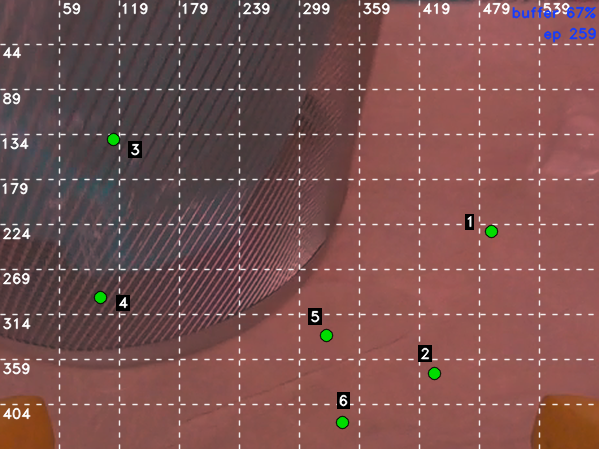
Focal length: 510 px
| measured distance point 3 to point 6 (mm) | 134 |
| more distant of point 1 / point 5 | point 1 |
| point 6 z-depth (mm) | 194 |
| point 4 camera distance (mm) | 181 |
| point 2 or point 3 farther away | point 2 |
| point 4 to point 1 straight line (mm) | 188 |
